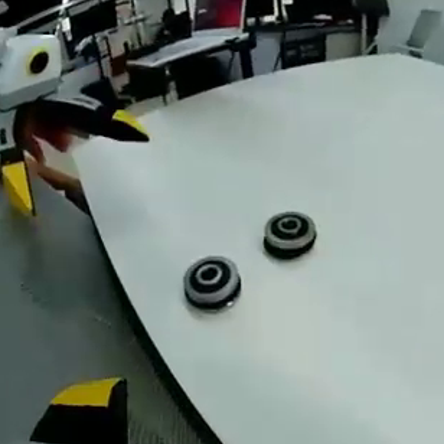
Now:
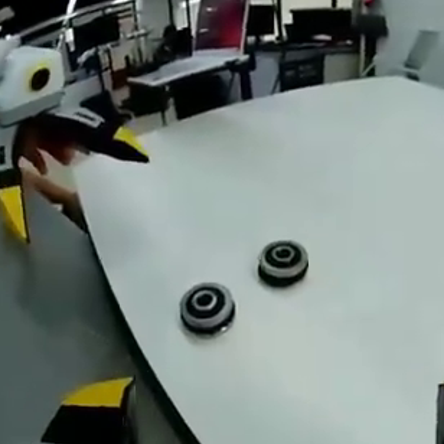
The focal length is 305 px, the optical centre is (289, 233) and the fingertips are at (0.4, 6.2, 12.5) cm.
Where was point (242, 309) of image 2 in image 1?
[248, 283]
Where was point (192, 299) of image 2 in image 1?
[196, 273]
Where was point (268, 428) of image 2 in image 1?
[277, 407]
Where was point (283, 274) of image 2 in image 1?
[290, 246]
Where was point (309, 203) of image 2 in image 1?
[313, 177]
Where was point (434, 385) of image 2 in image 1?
out of view
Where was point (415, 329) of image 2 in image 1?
[422, 306]
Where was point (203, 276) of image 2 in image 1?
[208, 250]
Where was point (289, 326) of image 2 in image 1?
[294, 301]
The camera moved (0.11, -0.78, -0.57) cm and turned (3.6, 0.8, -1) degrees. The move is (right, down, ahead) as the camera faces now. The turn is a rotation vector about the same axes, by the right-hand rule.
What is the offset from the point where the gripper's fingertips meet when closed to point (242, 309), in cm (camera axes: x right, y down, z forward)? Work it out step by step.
In image 1: (248, 283)
Lens distortion: small
Without the rotation = (248, 283) rotated by (-3.6, -0.8, 1) degrees = (242, 302)
Shift in y = 302 − 309 = -7 px, too small to triangulate
Depth ≈ 24.2 cm
Right of the camera ≈ -3.8 cm
Down from the camera ≈ 6.2 cm
From the fingertips = (right, down, depth) − fingertips = (-3.8, 6.2, 24.2) − (0.4, 6.2, 12.5) = (-4.2, 0.0, 11.7) cm
Between the fingers? no
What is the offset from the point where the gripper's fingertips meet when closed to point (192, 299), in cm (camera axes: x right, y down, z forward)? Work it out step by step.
In image 1: (196, 273)
Lens distortion: small
Without the rotation = (196, 273) rotated by (-3.6, -0.8, 1) degrees = (189, 291)
Shift in y = 291 − 299 = -8 px, too small to triangulate
Depth ≈ 22.7 cm
Right of the camera ≈ -7.6 cm
Down from the camera ≈ 5.1 cm
From the fingertips = (right, down, depth) − fingertips = (-7.6, 5.1, 22.7) − (0.4, 6.2, 12.5) = (-8.0, -1.1, 10.2) cm
Between the fingers? no
